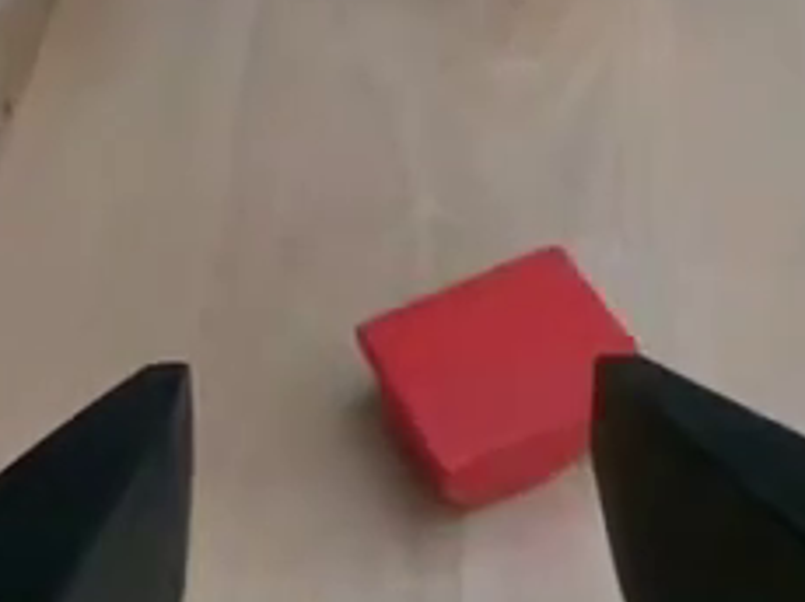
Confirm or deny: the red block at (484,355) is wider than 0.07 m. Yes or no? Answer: no
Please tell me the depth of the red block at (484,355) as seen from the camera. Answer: approximately 18 cm
